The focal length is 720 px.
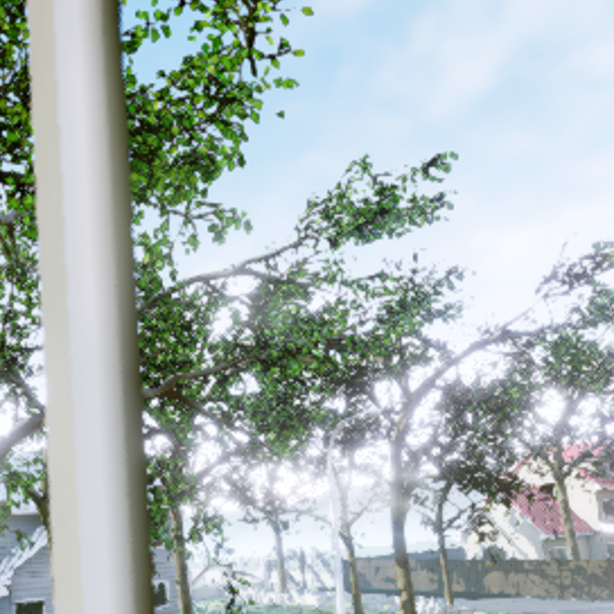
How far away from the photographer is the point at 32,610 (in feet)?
86.4

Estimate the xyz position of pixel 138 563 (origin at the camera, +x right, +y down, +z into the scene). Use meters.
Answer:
(-0.11, 0.16, 0.43)

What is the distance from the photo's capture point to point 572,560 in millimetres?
42987

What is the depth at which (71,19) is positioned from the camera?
20.2 inches

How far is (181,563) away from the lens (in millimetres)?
26152

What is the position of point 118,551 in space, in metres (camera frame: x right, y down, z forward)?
(-0.12, 0.15, 0.42)

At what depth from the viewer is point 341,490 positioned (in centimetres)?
3547

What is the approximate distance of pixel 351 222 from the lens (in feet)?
60.9

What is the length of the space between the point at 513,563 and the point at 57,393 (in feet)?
162

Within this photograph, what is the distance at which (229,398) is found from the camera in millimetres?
21632

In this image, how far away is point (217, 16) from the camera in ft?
25.8

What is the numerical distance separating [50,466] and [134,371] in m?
0.09

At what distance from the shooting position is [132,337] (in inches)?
18.6

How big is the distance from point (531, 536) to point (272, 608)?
59.8 ft

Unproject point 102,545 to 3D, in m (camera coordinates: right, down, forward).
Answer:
(-0.13, 0.15, 0.41)

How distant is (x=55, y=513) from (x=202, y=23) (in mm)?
8871

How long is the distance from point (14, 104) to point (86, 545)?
8.79 metres
